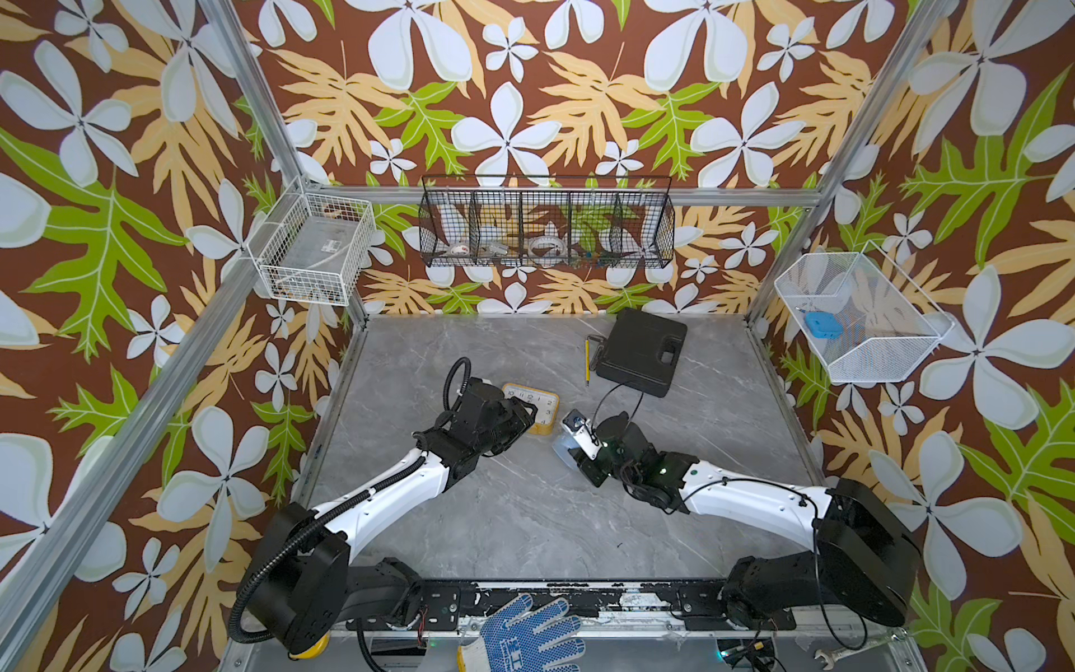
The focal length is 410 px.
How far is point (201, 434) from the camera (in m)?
0.669
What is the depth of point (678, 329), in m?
1.142
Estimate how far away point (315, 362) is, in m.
1.029
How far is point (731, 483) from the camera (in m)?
0.548
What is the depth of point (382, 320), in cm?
124.1
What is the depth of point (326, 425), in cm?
105.7
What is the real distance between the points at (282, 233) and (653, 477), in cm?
84.1
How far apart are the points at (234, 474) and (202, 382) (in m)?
0.181
